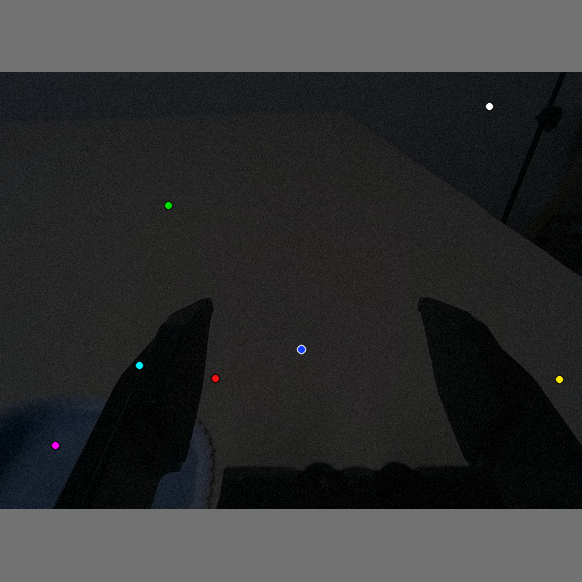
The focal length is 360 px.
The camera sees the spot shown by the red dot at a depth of 0.25 m.
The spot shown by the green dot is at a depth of 0.44 m.
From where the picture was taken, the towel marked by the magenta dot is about 0.20 m away.
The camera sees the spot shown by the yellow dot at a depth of 0.25 m.
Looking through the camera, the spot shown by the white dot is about 1.00 m away.
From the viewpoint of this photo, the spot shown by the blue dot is 0.27 m away.
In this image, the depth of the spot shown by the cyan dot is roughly 0.09 m.
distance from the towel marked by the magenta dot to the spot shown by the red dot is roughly 0.10 m
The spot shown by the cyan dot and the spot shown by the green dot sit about 0.39 m from each other.
